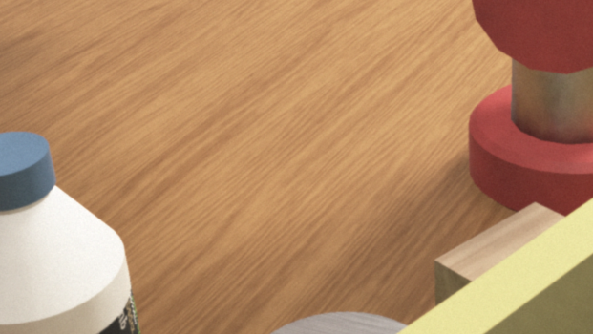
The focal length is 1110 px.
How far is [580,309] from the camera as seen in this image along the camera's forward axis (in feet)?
0.839

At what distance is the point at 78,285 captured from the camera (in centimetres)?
36.6

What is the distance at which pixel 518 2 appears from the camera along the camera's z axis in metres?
0.524

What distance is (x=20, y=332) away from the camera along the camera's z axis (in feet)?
1.183

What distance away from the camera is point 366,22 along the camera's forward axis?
2.661 feet

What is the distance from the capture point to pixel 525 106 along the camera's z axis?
570mm

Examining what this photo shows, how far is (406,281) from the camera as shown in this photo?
0.533m

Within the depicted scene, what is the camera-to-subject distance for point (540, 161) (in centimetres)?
55.3

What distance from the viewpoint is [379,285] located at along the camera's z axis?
1.745ft
